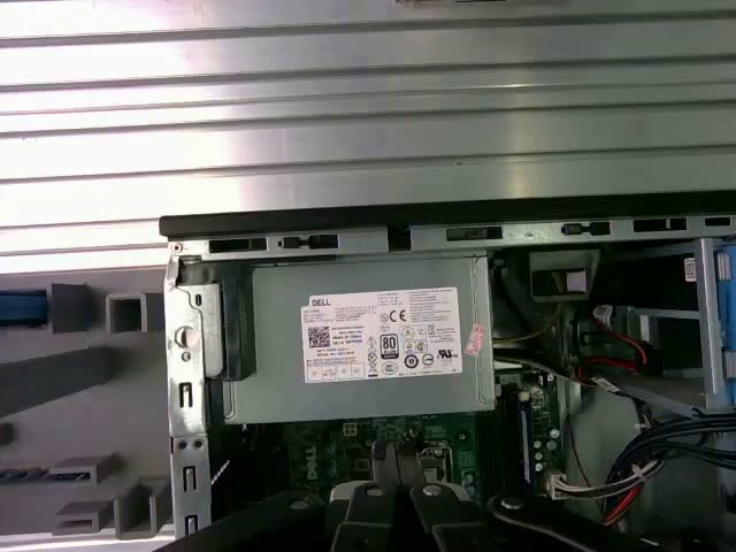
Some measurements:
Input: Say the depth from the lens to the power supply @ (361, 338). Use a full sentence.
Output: From the lens, the power supply @ (361, 338) is about 22.3 cm away.
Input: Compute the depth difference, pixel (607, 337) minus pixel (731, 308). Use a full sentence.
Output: The additional distance from the camera to pixel (607, 337), beyond pixel (731, 308), is 12.4 cm.
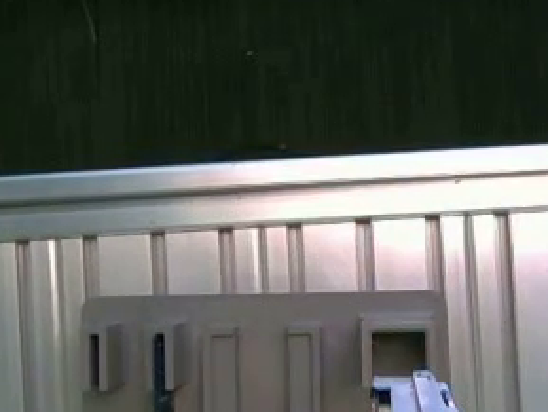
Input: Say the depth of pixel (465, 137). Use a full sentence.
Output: From the lens, pixel (465, 137) is about 123.5 cm away.
